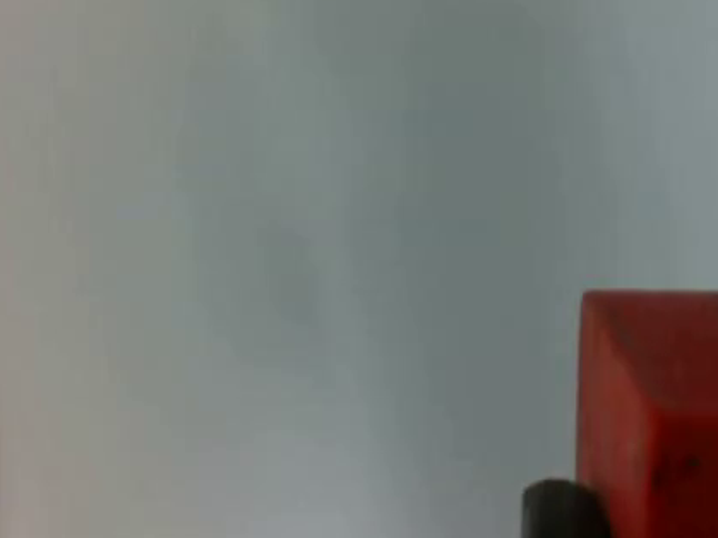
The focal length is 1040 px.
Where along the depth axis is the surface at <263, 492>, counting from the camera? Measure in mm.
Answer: 326
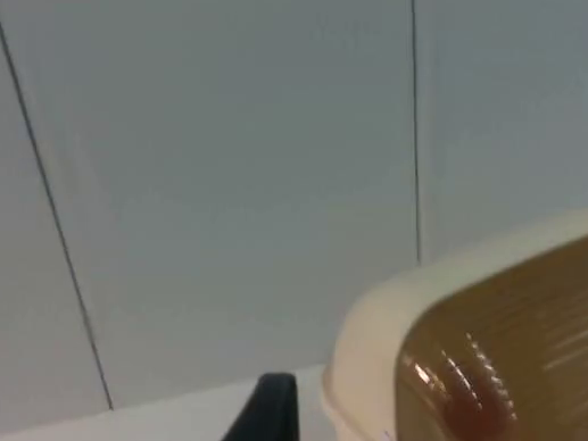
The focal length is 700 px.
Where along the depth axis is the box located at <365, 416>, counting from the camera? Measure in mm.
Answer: 593
